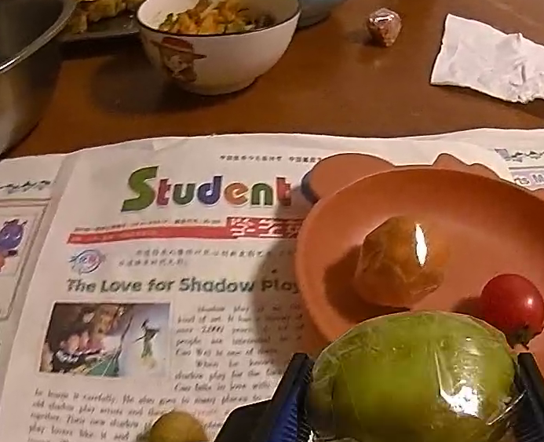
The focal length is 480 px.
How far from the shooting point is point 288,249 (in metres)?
0.236

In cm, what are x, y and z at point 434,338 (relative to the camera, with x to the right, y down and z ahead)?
(3.4, 2.5, 9.6)

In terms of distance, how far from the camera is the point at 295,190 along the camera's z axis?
0.851 ft

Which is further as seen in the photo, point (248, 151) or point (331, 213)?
point (248, 151)

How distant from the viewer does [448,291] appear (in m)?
0.214

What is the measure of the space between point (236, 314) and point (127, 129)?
0.538ft

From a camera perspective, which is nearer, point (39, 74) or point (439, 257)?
point (439, 257)

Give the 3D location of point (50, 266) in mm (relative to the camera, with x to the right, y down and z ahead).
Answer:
(-114, 20, 227)

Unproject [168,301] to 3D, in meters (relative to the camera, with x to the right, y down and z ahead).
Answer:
(-0.048, 0.035, 0.214)

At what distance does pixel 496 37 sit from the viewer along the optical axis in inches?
17.58

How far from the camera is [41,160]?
0.935ft

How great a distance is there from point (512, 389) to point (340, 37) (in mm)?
380

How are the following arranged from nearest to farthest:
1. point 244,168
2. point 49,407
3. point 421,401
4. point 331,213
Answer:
point 421,401 < point 49,407 < point 331,213 < point 244,168

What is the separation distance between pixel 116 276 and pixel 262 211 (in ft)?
0.265

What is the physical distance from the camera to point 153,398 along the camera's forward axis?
182 mm

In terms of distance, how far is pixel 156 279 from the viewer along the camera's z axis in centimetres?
22.2

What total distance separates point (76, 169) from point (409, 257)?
201mm

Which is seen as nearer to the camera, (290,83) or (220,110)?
(220,110)

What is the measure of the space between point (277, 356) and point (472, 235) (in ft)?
0.395

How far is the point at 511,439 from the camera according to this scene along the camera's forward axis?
0.539 feet

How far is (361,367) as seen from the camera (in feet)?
0.312

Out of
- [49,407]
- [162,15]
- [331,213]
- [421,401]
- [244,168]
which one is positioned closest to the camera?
[421,401]

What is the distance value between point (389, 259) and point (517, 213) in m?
0.097
